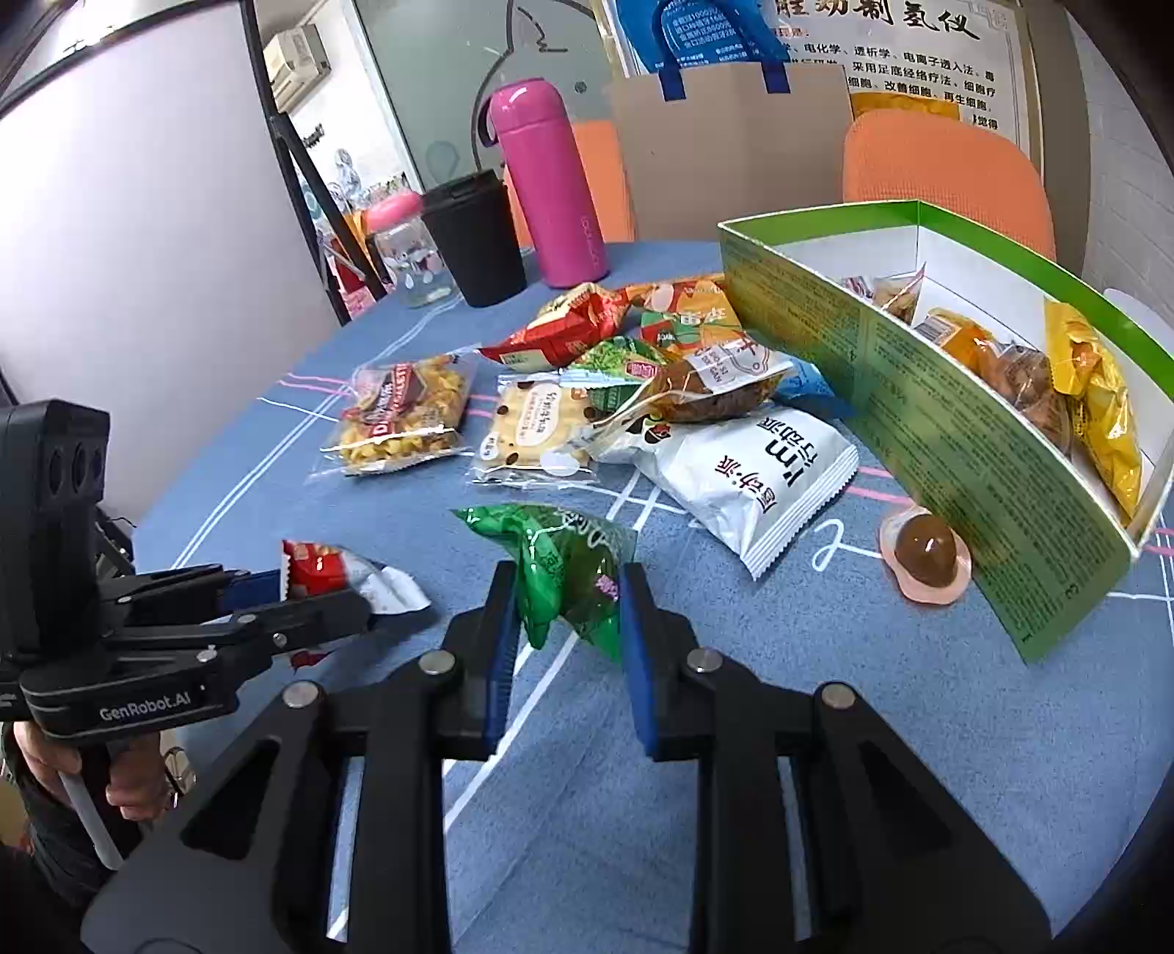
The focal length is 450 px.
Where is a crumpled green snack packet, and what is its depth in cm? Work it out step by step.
Location: (560, 568)
Endpoints: (530, 644), (547, 504)
Apparent size = sqrt((547 - 530)^2 + (644 - 504)^2) = 141 px
Physical size ≈ 3.9 cm
Depth = focal length * physical size / apparent size = 450 * 3.9 / 141 = 12.4 cm
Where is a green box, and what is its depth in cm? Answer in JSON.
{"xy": [925, 433], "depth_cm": 13.3}
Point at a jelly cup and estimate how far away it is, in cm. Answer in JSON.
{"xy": [925, 556], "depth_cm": 12.3}
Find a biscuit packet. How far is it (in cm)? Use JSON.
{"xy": [532, 430], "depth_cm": 23.0}
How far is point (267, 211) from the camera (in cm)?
54.2
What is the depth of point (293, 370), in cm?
47.2
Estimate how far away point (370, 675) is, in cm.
16.3
